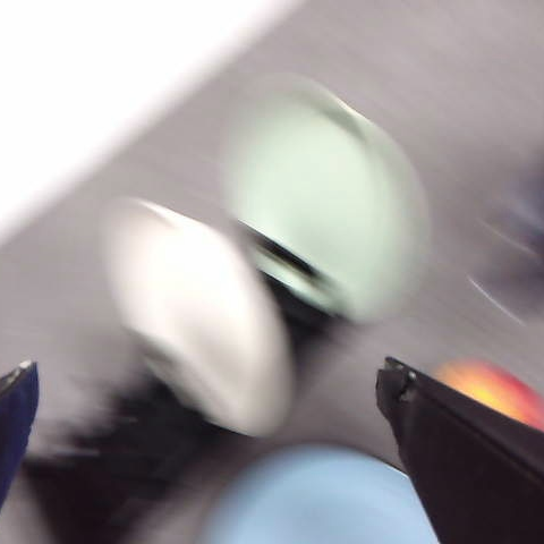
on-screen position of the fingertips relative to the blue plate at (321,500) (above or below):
above
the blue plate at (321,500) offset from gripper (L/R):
9.0 cm right
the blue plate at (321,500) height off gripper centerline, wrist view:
24.7 cm down
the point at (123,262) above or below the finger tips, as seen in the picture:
above
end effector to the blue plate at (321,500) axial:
21.2 cm
